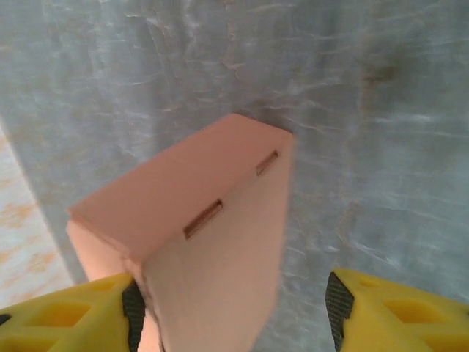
Q: If the end effector travels 2.7 cm straight along where it's pointed, does it stop short of the paper box @ (193, 221)? Yes or no?
A: no
Q: For the next grasp on the paper box @ (193, 221), shift left or shift right?
A: left
Q: What's the vertical misalignment between the gripper heading and the paper box @ (193, 221), seen in the wrist cam?
A: up: 1.6 cm
